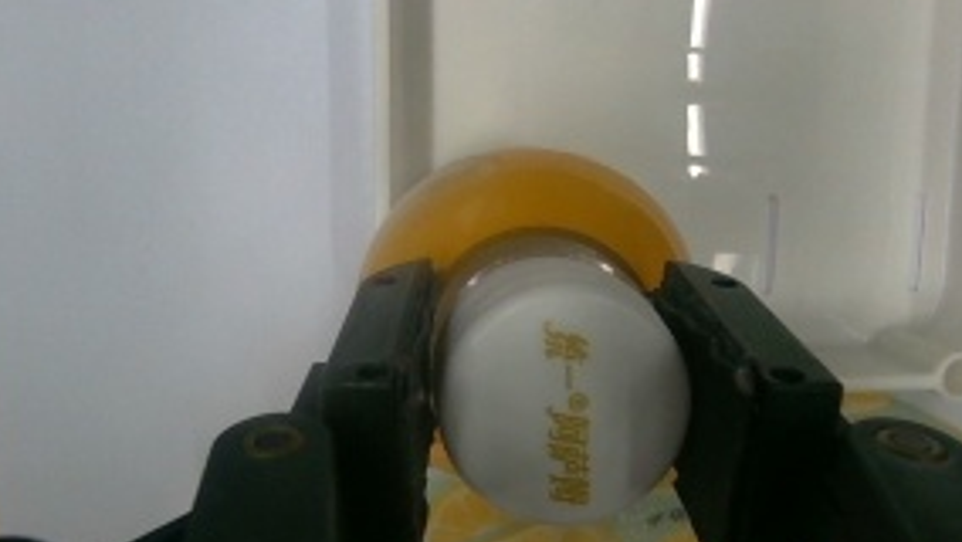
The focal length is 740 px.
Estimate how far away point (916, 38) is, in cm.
24.9
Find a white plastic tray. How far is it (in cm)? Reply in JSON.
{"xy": [811, 79], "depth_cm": 24.9}
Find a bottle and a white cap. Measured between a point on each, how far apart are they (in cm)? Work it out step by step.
Bottle: pixel (547, 238), depth ≈ 11.6 cm
White cap: pixel (560, 374), depth ≈ 8.9 cm
Difference across the image ≈ 1.8 cm
Depth difference = 11.6 − 8.9 = 2.7 cm
Total distance = √(difference across the image² + depth difference²) = √(1.8² + 2.7²) = 3.2 cm
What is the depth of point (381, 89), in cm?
21.9
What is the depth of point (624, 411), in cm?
9.0
